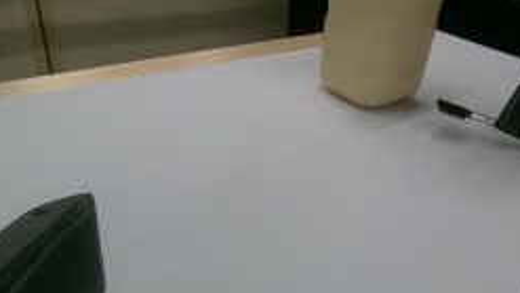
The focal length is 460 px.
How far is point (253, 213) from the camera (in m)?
0.289
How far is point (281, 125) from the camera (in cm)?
39.7
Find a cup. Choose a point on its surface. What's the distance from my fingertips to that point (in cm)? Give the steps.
Where the fingertips would meet: pixel (311, 210), depth ≈ 11.4 cm
Cup: pixel (382, 34), depth ≈ 39.1 cm
Forward = object depth - fingertip depth = 39.1 - 11.4 = 27.7 cm
Right of the fingertips ≈ 8.4 cm
Down from the fingertips ≈ -13.2 cm
Straight-line distance = √(forward² + right² + down²) = √(27.7² + 8.4² + (-13.2)²) = 31.8 cm
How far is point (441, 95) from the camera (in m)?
0.477
